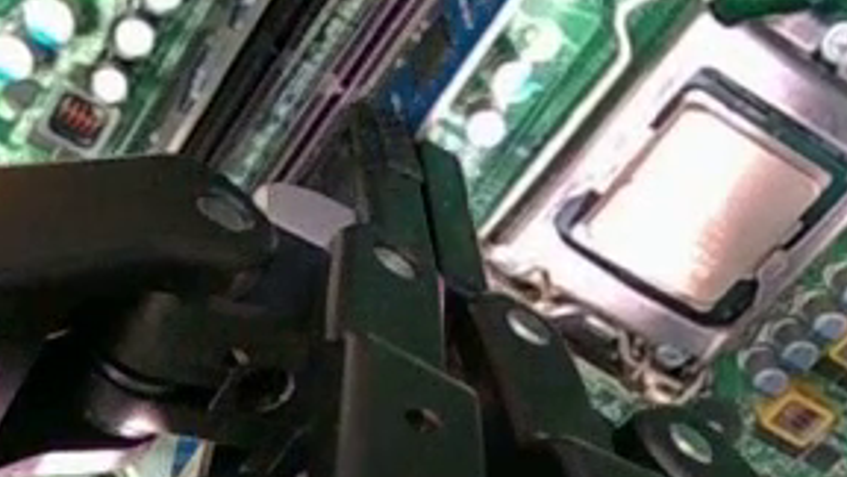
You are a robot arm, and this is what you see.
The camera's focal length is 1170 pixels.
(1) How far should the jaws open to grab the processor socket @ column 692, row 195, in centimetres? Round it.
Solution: 6 cm
